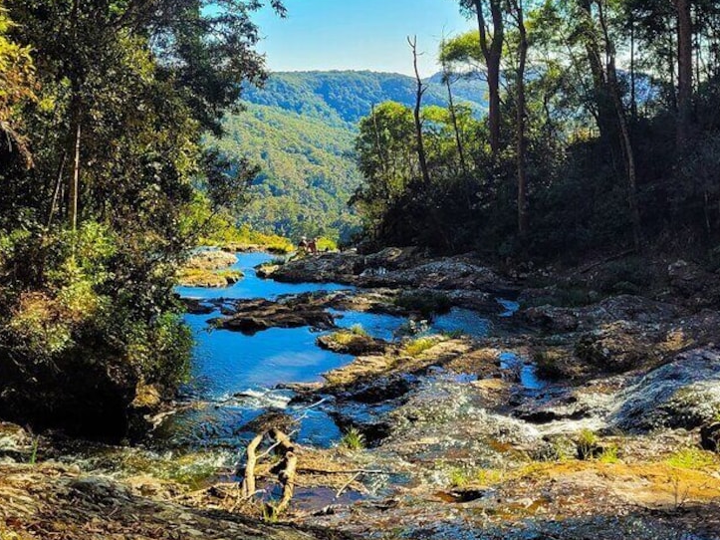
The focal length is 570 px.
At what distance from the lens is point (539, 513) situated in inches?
202

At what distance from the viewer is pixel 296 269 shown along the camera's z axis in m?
34.6

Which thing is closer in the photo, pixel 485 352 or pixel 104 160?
pixel 104 160

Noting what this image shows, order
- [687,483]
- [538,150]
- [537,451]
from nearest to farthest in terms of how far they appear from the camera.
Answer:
[687,483] < [537,451] < [538,150]

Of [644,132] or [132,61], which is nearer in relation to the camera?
[132,61]

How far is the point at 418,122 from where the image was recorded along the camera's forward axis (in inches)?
1464

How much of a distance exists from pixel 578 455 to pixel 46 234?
29.3 feet

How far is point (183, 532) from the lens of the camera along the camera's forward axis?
3.64 meters

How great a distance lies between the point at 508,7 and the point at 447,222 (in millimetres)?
12045

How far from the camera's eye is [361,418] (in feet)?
35.8

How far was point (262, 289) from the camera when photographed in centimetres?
2924

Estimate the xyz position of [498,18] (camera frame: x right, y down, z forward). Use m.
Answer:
(8.06, -14.68, 33.52)

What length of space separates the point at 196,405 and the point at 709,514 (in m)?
9.10

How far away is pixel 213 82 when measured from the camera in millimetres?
21195

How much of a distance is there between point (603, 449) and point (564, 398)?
128 inches

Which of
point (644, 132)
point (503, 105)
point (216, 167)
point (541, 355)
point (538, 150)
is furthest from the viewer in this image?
point (503, 105)

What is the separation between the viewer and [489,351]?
15014 mm

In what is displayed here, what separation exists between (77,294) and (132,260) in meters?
2.11

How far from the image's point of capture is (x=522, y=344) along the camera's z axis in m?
15.7

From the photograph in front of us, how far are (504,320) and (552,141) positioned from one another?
20.9 meters

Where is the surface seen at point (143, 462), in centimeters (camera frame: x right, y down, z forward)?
(-317, 283, 824)

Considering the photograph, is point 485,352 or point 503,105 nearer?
point 485,352

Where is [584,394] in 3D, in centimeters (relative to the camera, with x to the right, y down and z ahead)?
(422, 234, 1095)
